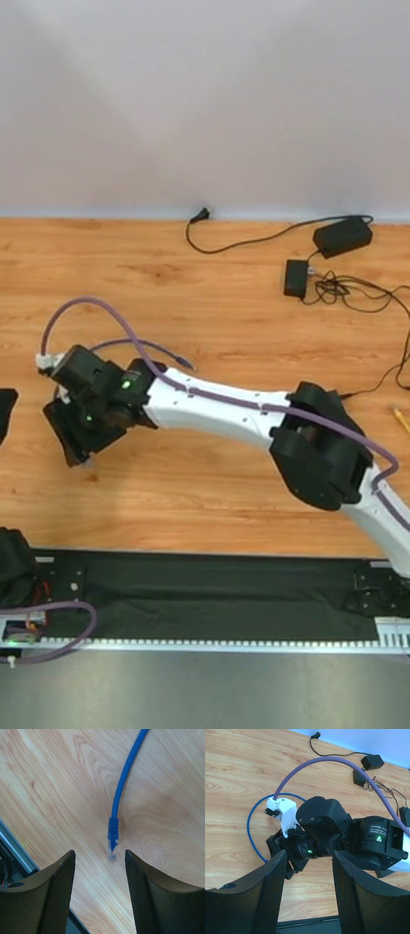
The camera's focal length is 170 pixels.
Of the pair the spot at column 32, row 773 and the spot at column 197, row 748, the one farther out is the spot at column 32, row 773.
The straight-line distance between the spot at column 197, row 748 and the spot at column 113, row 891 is 7.0 inches.
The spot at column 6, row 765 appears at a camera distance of 8.2 inches.
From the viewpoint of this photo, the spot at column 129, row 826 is 6.9 inches away.
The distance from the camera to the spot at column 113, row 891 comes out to 8.4 inches.
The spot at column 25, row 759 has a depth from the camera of 7.7 inches.
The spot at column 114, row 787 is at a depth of 6.6 inches.
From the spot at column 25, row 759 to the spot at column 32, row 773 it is 0.7 inches.
